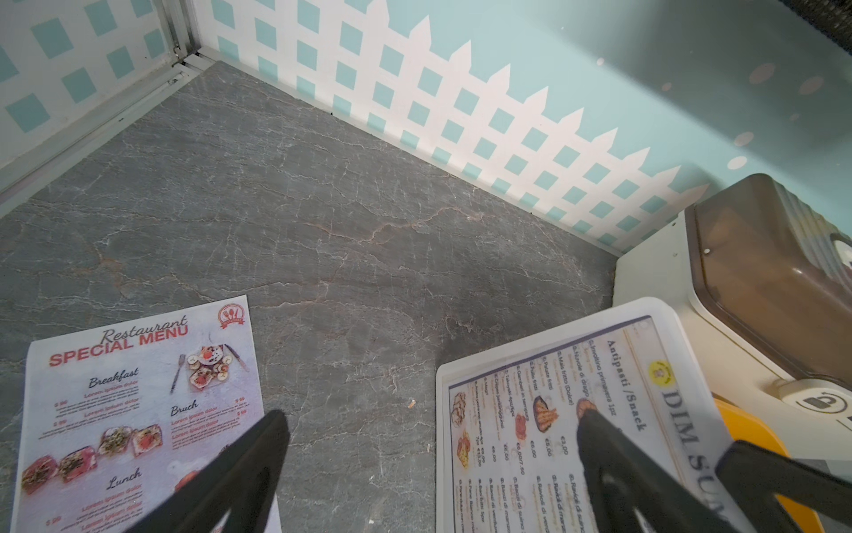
Looking down the gripper's axis, the fingertips are behind the menu at pixel x=143, y=393 by 10.0 centimeters.
Measured sideways from the fingers, the position of the menu at pixel x=143, y=393 is 22.3 centimeters to the left.
